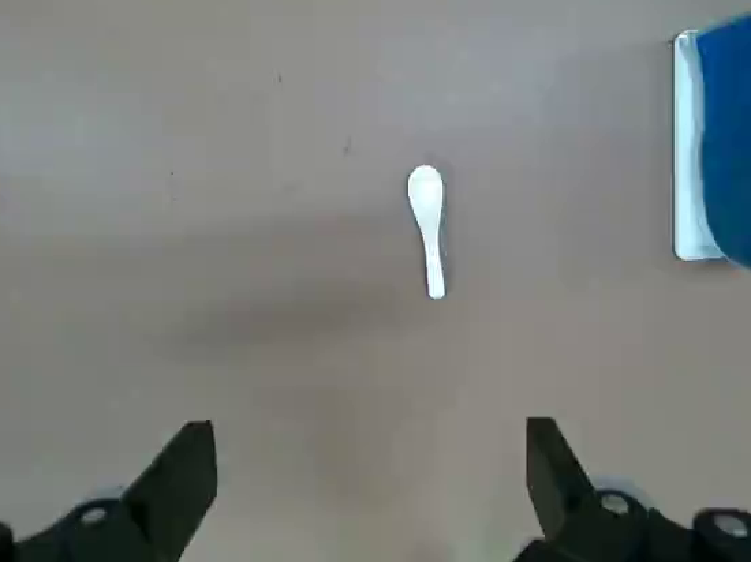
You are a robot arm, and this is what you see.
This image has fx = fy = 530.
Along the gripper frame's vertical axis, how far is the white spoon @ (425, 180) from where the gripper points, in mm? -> Jog 67 mm up.
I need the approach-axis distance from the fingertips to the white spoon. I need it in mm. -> Close to 414 mm.
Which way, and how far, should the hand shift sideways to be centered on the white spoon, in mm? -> Something like 29 mm right.
